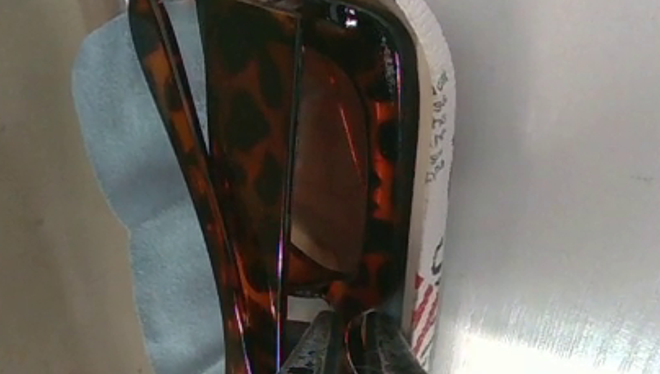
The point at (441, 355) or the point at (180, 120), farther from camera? point at (441, 355)
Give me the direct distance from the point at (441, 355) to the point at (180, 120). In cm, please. 7.3
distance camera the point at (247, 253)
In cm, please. 13.3
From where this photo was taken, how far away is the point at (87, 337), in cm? 15.0
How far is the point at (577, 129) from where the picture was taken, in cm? 10.9
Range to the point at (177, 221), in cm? 14.0
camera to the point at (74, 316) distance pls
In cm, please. 14.6
